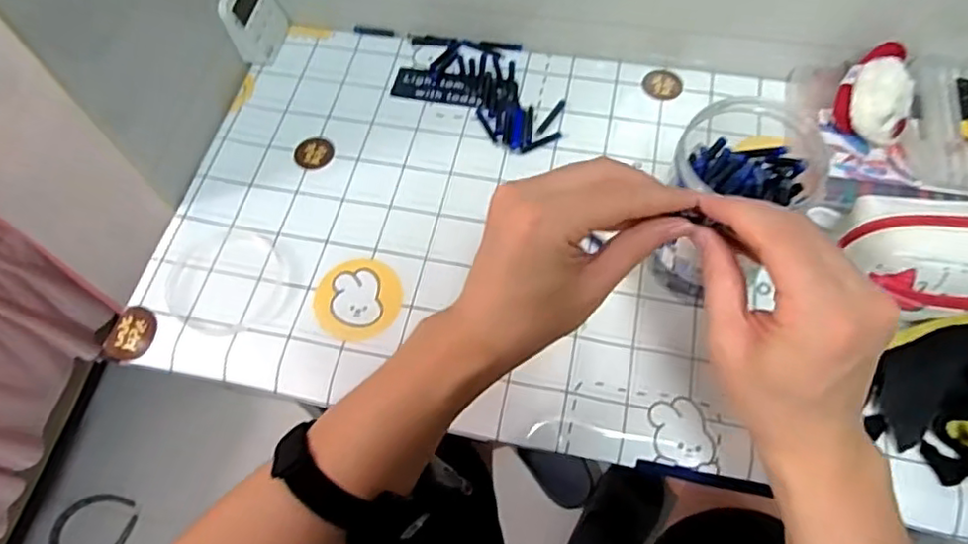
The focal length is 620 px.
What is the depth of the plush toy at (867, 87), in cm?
55.4
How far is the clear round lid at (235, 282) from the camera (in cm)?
55.6
